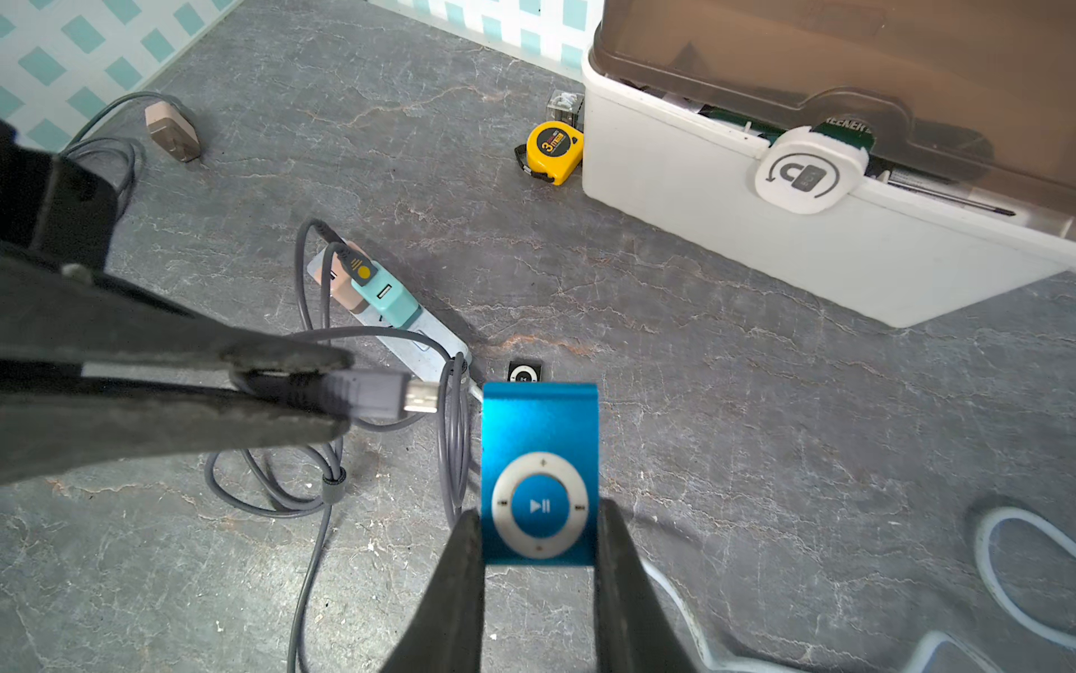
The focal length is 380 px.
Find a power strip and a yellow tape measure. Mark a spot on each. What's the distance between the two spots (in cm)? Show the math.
Power strip: at (416, 354), depth ≈ 32.0 cm
Yellow tape measure: at (551, 150), depth ≈ 38.1 cm
Difference in the image plane ≈ 22.1 cm
Depth difference = 38.1 - 32.0 = 6.1 cm
Straight-line distance = sqrt(difference in the image plane^2 + depth difference^2) = sqrt(22.1^2 + 6.1^2) = 22.9 cm
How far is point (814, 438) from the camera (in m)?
0.302
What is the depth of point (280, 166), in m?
0.428
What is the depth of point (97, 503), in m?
0.313
